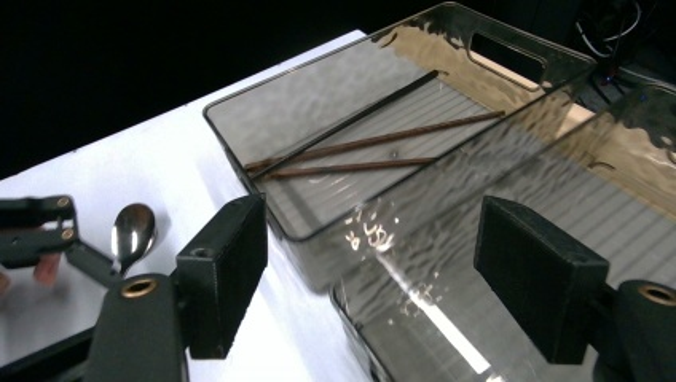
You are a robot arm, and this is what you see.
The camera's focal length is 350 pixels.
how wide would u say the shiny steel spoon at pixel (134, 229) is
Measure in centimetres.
3 centimeters.

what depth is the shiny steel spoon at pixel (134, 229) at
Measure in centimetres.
27 centimeters.

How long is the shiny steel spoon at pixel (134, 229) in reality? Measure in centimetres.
5 centimeters.

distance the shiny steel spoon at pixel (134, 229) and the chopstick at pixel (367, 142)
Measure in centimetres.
21 centimeters.

